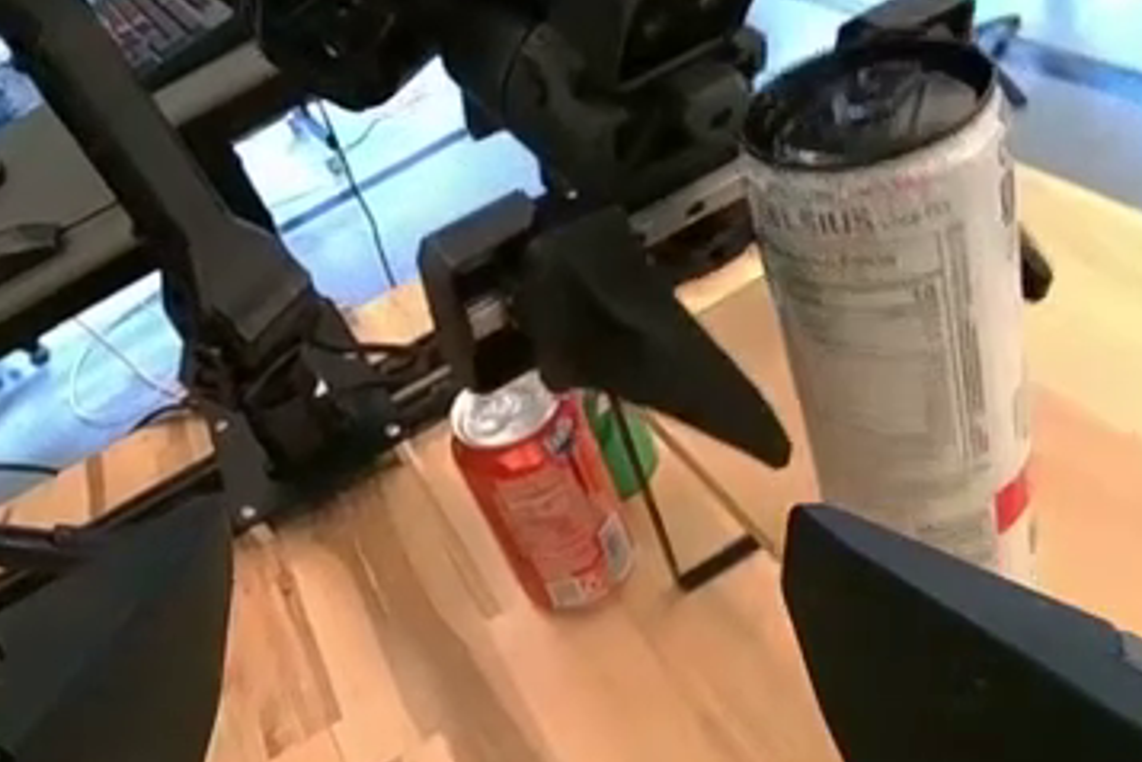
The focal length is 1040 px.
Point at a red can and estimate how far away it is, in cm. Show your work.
Location: (542, 497)
Endpoints: (485, 517), (603, 467)
Apparent size = √((603 - 485)² + (517 - 467)²) = 128 px
Real size ≈ 6.1 cm
Depth = focal length × real size / apparent size = 1040 × 6.1 / 128 = 49.6 cm
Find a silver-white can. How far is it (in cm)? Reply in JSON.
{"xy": [894, 302], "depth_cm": 23.6}
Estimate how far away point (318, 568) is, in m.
0.64
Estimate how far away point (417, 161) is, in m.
2.98
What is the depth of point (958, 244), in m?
0.23
